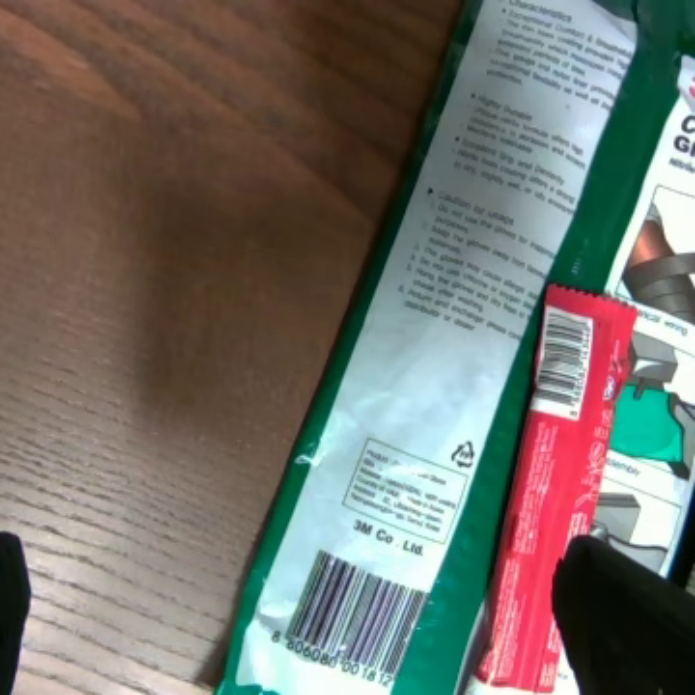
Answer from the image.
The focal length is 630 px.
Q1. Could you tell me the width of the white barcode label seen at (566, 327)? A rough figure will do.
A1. Around 15 mm

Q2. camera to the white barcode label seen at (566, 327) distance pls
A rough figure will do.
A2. Around 195 mm

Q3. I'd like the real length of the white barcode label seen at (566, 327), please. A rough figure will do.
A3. Around 31 mm

